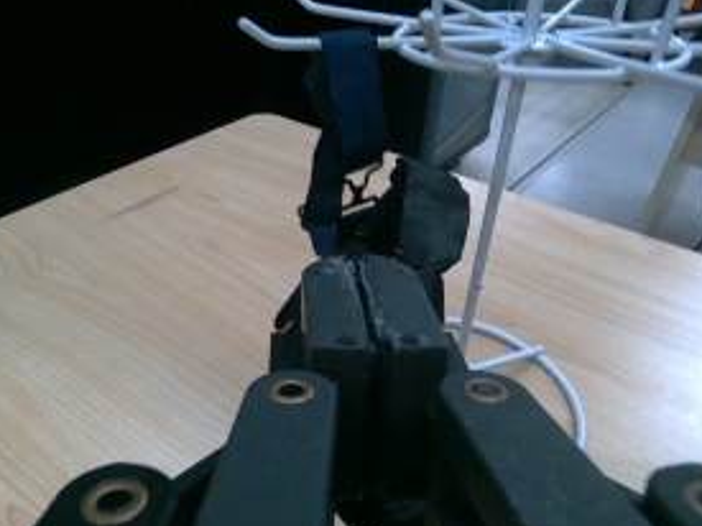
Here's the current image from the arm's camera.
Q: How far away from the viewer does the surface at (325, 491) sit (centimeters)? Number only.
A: 5.4
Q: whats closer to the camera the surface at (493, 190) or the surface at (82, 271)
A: surface at (493, 190)
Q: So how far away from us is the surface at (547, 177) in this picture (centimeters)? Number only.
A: 205.0
